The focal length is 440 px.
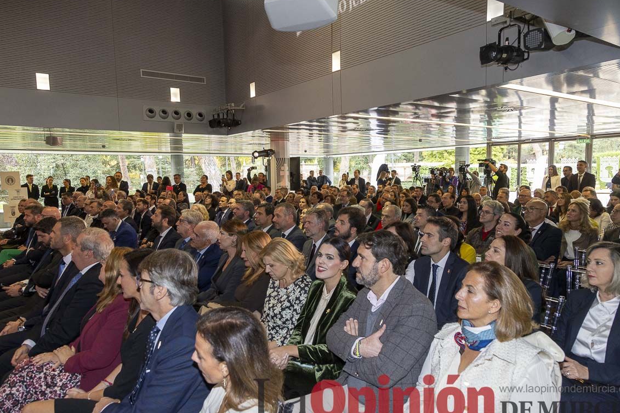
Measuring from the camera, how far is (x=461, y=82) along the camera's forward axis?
6636 mm

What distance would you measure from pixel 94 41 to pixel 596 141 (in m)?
14.7

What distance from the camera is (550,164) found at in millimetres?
14234

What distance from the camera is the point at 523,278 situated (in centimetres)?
273

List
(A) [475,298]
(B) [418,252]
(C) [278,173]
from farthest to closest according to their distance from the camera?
(C) [278,173] > (B) [418,252] > (A) [475,298]

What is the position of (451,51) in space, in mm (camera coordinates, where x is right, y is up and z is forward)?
(2224, 2433, 6845)

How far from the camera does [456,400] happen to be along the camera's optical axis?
5.64 feet

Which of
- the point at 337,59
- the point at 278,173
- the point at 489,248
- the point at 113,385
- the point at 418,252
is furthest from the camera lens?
the point at 278,173

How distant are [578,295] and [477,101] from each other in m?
5.72

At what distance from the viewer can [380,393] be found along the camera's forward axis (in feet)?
6.60

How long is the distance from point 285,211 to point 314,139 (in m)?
9.94

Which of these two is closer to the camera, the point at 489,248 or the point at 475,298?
the point at 475,298

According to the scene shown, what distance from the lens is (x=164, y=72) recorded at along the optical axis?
1271 centimetres

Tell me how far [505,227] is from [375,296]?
7.17 feet

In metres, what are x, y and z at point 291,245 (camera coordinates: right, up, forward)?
(-0.13, -0.27, 3.07)

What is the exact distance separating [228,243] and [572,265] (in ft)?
11.4

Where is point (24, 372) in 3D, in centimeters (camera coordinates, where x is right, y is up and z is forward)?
(-169, -98, 257)

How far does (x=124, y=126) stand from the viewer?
465 inches

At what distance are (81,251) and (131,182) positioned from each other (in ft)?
52.0

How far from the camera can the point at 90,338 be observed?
258 centimetres

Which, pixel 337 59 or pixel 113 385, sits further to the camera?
pixel 337 59

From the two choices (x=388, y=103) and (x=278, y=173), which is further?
(x=278, y=173)

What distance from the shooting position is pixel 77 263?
10.1 ft
